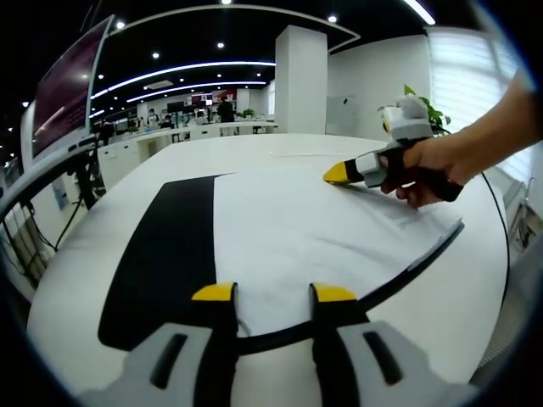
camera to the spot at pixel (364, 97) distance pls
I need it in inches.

~97.9 inches

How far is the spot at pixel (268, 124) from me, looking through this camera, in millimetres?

~2403 millimetres

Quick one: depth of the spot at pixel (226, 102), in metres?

~3.854 metres

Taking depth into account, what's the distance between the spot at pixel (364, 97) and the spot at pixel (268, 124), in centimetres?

~185.6 centimetres

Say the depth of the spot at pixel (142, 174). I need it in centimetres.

~38.4 centimetres

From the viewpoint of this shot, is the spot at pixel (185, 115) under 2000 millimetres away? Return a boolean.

false

